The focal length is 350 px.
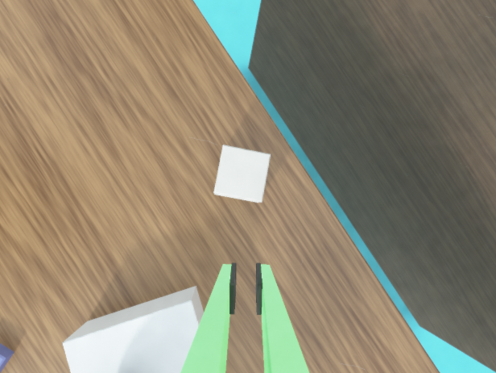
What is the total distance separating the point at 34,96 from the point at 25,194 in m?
0.102

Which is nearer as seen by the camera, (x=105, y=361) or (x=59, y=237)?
(x=105, y=361)

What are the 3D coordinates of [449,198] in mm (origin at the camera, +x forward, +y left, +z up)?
(670, -384, -24)

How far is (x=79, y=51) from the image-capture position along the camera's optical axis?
37.4cm

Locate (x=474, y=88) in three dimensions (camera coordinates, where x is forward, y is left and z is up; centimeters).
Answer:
(46.9, -30.4, 13.1)

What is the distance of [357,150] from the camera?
2.946 feet

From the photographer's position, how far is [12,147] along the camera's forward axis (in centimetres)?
36.3

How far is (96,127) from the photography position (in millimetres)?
370

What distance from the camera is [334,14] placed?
647mm

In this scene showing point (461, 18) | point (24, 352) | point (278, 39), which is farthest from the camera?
point (278, 39)

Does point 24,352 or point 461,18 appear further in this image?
point 461,18

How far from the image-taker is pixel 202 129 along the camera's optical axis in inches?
14.91

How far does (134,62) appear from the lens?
0.377 meters

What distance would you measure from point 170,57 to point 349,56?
0.431 meters

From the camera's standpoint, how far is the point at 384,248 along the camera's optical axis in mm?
1163

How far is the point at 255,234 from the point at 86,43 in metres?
0.273

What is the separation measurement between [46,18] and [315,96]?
2.255 feet
